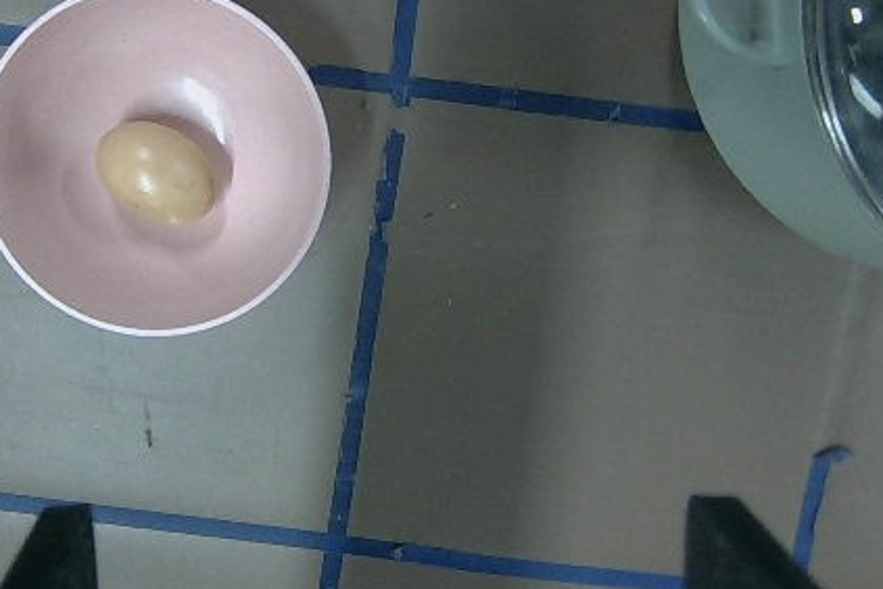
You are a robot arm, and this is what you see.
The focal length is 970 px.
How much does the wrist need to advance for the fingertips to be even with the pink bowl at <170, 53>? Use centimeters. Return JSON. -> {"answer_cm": 30.1}
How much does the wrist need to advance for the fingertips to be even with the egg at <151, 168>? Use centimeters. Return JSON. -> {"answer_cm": 27.9}
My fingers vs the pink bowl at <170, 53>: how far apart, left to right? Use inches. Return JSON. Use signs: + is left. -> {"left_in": 3.1}
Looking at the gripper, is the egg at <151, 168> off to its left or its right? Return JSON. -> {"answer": "left"}
